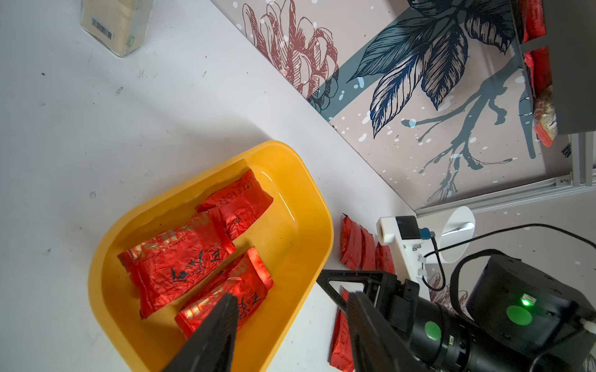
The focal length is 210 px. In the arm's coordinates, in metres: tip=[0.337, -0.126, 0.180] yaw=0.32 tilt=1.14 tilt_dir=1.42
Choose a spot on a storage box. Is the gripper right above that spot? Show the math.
Storage box: at (300, 206)
Where the gripper would land: (179, 298)
Error right in the picture ≈ 0.147 m
Error up in the picture ≈ 0.120 m
Picture right, in the arm's axes = (cos(yaw), sin(yaw)) = (cos(0.32), sin(0.32)) = (0.949, 0.315)
Picture up, in the arm's axes = (-sin(yaw), cos(yaw)) = (-0.315, 0.949)
Move = error right × picture right + error up × picture up = 0.147 × (0.949, 0.315) + 0.120 × (-0.315, 0.949) = (0.102, 0.160) m
New position = tip + move = (0.337, -0.126) + (0.102, 0.160) = (0.439, 0.034) m
Distance to move = √(0.102² + 0.160²) = 0.190 m
Lined up (within 0.02 m)? 0.190 ≥ 0.02, so no
